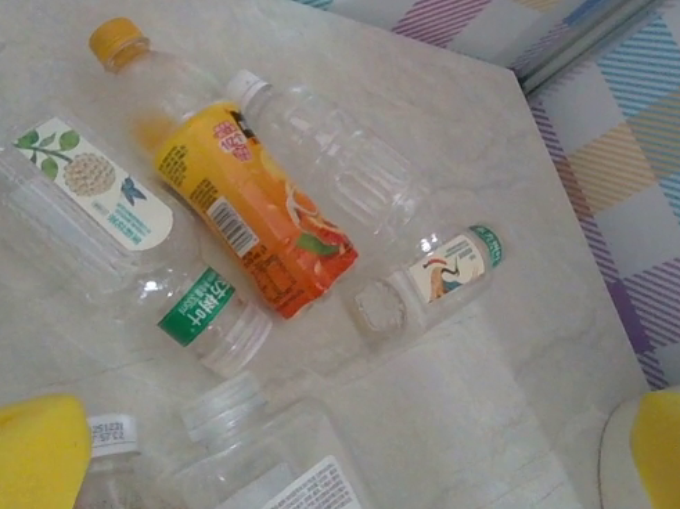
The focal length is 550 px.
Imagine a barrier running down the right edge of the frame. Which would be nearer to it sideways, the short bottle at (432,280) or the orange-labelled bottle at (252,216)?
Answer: the short bottle
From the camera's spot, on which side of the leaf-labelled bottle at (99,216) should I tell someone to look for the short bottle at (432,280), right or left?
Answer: right
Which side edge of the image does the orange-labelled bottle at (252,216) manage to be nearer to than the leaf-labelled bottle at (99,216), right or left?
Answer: right
